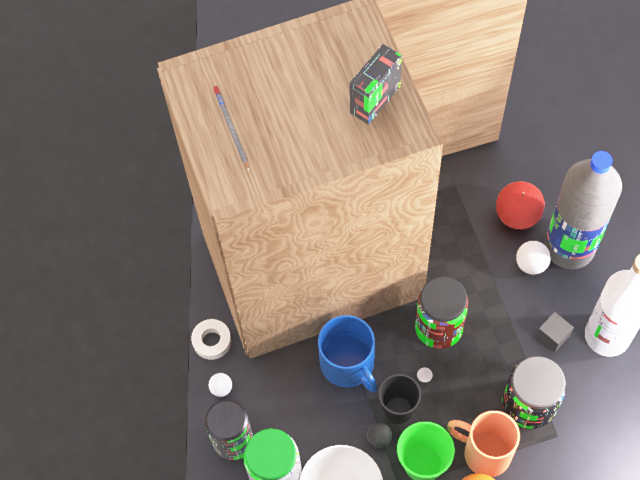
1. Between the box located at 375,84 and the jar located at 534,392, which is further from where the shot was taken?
the jar
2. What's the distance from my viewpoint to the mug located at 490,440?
1.97 m
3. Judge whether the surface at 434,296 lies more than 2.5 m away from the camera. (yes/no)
no
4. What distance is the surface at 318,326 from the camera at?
2.03 m
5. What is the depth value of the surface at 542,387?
1.89 m
